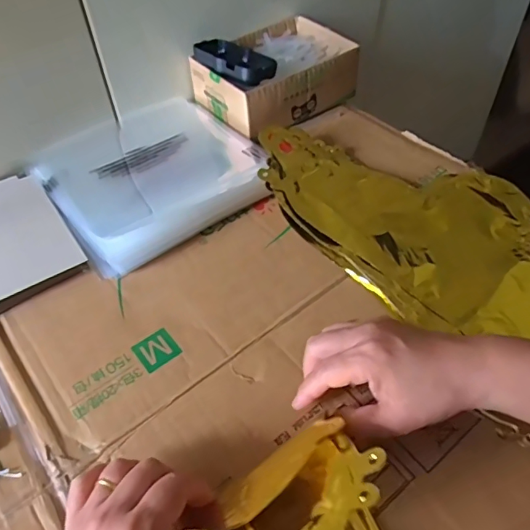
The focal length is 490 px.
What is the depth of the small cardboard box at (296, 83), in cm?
64.0
